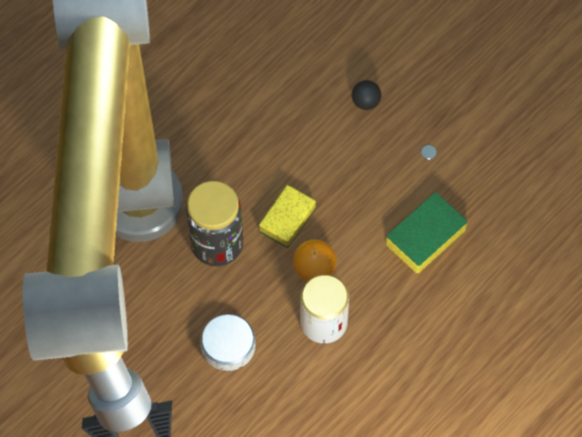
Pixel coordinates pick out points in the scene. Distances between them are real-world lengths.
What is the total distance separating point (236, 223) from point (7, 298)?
39.4 centimetres

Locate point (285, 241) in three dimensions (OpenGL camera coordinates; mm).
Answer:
(-9, -37, -2736)

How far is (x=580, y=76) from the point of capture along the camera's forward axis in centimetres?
288.6

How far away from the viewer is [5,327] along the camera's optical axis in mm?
2700

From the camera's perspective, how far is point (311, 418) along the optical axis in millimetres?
2634

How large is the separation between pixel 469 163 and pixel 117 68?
2.724 feet

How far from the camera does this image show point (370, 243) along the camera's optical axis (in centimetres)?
275.8

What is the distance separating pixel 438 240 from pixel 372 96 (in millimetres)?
275

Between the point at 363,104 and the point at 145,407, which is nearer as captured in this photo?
the point at 145,407

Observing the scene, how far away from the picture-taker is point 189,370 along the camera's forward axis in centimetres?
266.7

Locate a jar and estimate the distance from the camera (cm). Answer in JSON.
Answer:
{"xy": [215, 223], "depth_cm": 260.8}

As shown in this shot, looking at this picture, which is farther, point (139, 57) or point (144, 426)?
point (144, 426)

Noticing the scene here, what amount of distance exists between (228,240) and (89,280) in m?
0.614

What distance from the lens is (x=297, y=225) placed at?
2740 millimetres

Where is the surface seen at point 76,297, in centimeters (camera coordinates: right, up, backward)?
(-25.7, -9.4, -205.4)

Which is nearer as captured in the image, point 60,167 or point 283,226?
point 60,167

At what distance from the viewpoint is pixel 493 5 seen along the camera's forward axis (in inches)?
116.04

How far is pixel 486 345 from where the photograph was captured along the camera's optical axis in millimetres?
2683
